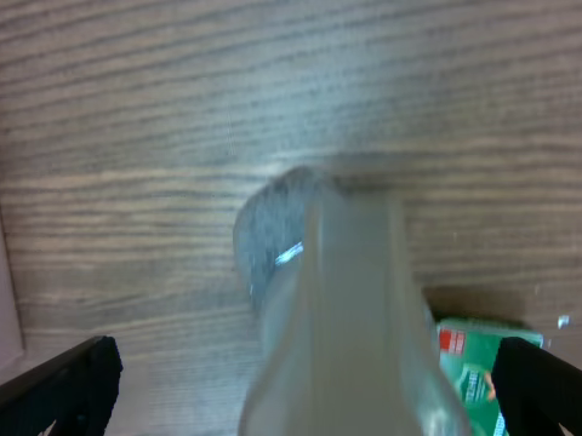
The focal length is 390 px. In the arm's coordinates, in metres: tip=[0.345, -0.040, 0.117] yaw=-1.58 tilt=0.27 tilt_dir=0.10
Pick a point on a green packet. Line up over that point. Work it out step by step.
Green packet: at (469, 337)
Spot straight below the gripper: (308, 245)
Gap right in the picture: about 0.081 m
Gap up in the picture: about -0.040 m
Picture right, in the arm's axes = (cos(yaw), sin(yaw)) = (cos(-1.58), sin(-1.58)) = (-0.009, -1.000)
Picture up, in the arm's axes = (-sin(yaw), cos(yaw)) = (1.000, -0.009)
Move = gap right * picture right + gap up * picture up = 0.081 * (-0.009, -1.000) + (-0.040) * (1.000, -0.009) = (-0.041, -0.081) m
Goal = tip + move = (0.345, -0.040) + (-0.041, -0.081) = (0.304, -0.121) m
Distance to move = sqrt((-0.041)^2 + (-0.081)^2) = 0.091 m
Lined up before the move (within 0.02 m)? 0.091 >= 0.02, so no
